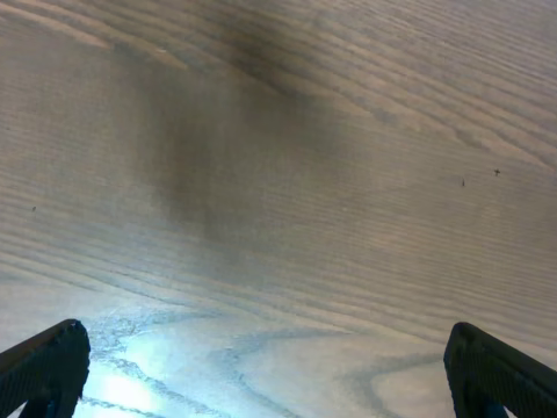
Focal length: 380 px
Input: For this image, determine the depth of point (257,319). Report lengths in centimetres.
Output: It's 29.0cm away.
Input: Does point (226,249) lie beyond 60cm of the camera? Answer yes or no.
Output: No.
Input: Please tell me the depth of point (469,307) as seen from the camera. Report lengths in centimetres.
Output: It's roughly 33.5cm from the lens.
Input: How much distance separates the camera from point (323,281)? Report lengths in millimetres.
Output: 306mm, roughly.
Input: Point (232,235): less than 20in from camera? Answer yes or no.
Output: Yes.
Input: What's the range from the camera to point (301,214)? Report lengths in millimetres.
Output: Depth: 306mm.
